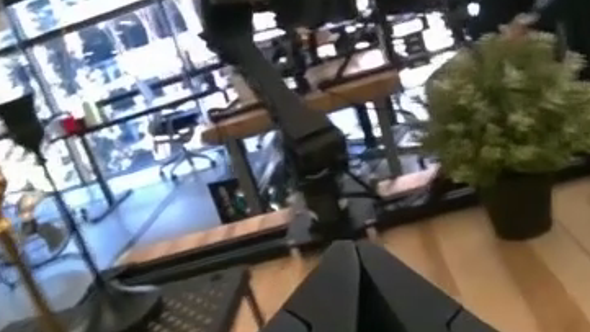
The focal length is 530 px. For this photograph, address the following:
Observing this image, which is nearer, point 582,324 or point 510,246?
point 582,324

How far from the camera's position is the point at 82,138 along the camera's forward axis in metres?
4.743

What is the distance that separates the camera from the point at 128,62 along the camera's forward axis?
4.576m

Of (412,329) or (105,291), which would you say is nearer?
(412,329)

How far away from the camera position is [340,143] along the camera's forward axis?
711 mm

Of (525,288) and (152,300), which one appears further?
(525,288)

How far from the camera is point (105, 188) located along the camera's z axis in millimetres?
4841

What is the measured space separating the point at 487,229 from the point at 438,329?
630mm

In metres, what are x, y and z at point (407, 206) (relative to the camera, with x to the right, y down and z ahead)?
(0.160, 0.058, 0.743)

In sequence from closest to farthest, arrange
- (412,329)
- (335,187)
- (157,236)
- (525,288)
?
1. (412,329)
2. (525,288)
3. (335,187)
4. (157,236)

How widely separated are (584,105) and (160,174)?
4.582m

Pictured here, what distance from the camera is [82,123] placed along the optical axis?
472.2 centimetres

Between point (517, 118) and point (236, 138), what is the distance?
163.2 cm

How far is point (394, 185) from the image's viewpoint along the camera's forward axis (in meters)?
0.855

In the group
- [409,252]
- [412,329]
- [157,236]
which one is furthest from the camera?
[157,236]

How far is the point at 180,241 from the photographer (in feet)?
3.147

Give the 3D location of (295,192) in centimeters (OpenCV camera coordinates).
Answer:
(0.1, 3.7, 74.6)

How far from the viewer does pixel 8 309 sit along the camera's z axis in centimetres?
334.2

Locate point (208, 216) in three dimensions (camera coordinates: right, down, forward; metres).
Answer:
(-0.601, 0.355, 3.713)

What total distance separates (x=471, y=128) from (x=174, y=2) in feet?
13.910

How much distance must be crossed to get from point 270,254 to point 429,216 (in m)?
0.234

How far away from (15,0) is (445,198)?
15.498 feet

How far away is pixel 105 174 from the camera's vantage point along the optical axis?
482.5cm
